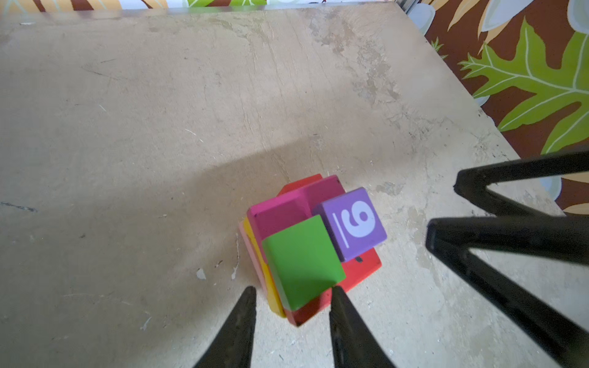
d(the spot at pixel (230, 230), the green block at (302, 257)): 0.084 m
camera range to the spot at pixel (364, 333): 0.067 m
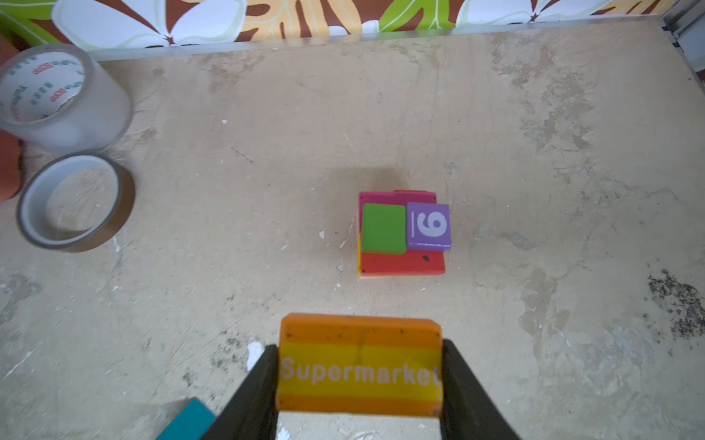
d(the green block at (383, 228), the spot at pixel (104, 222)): 0.253 m
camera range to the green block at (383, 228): 0.169 m
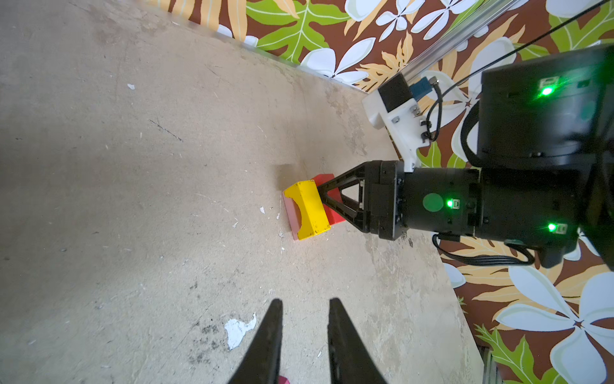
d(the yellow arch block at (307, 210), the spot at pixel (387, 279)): 0.227 m
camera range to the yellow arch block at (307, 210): 0.235 m
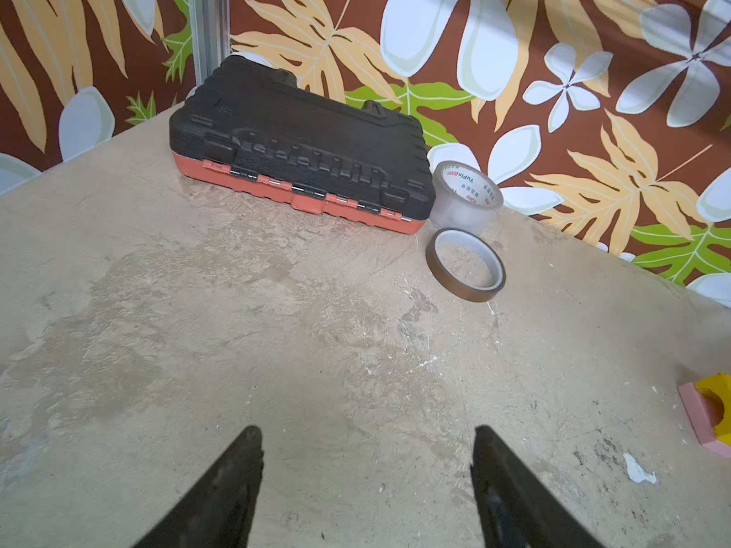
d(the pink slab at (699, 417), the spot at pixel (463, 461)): 0.280 m
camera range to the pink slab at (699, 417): 0.308 m
